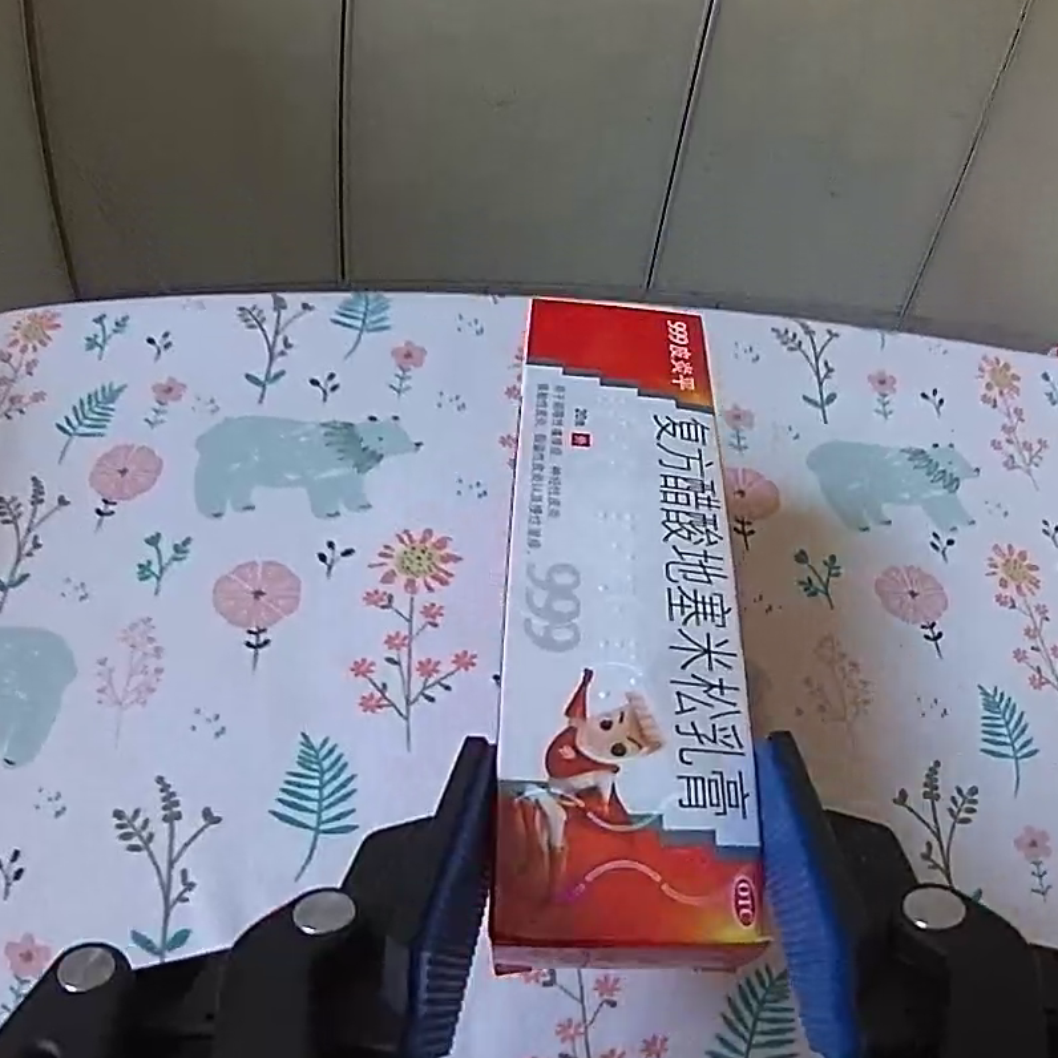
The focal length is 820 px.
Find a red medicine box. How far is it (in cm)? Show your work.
Location: (625, 634)
Edges: (505, 636), (739, 624)
Size in the image = sqrt((739 - 505)^2 + (636 - 624)^2) = 234 px
Actual size ≈ 3.7 cm
Distance from the camera = focal length * actual size / size in the image = 820 * 3.7 / 234 = 13.0 cm
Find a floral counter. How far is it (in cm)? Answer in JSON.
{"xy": [173, 582], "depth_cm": 18.6}
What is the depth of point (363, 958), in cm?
7.1
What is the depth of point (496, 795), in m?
0.108
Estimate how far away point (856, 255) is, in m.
1.052
